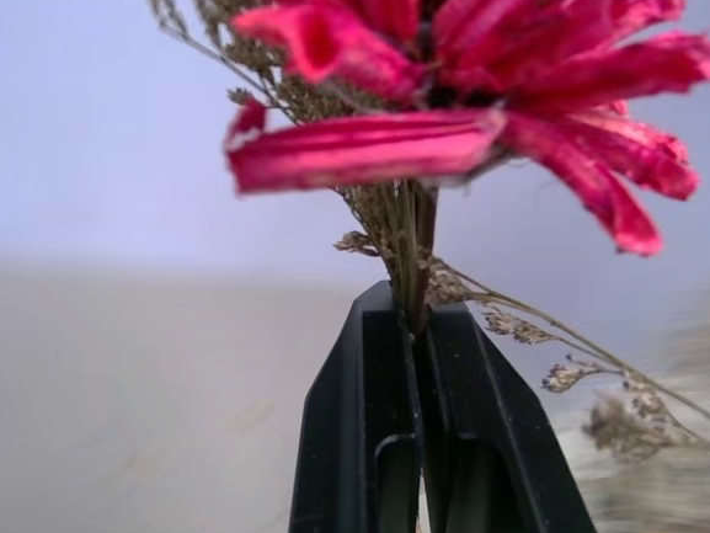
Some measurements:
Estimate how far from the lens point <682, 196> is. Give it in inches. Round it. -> 3 inches
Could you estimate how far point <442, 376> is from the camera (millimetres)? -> 68 millimetres
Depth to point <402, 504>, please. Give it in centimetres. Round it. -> 7 centimetres
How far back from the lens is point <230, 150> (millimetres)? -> 69 millimetres
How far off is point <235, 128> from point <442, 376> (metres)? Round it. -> 0.05 metres
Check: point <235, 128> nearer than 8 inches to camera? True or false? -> true
